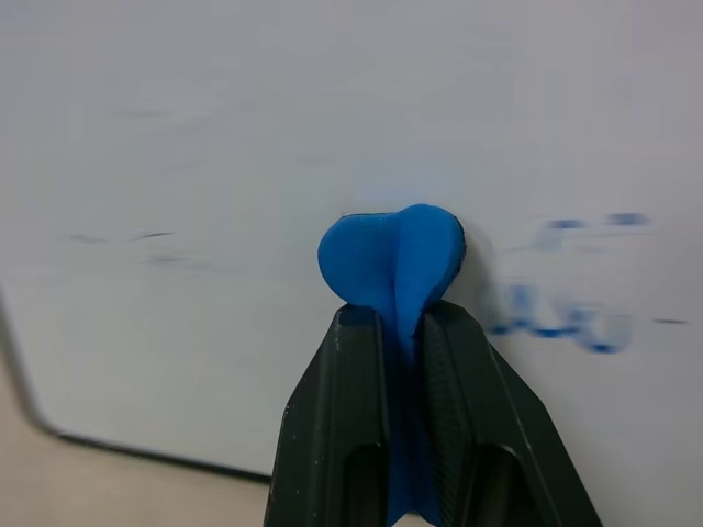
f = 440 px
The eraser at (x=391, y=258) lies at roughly 9.2cm from the camera.
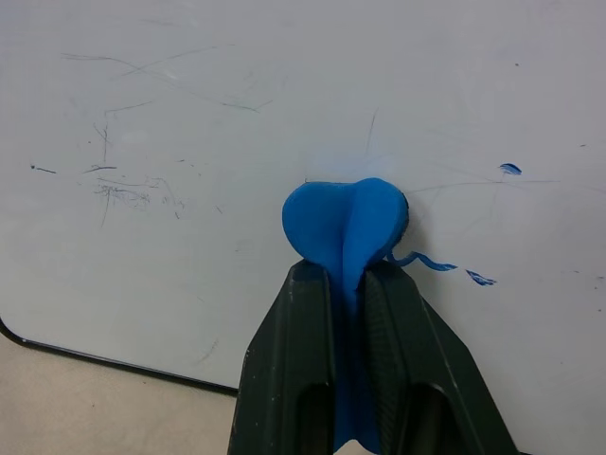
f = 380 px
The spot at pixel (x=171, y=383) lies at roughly 14.4cm from the camera.
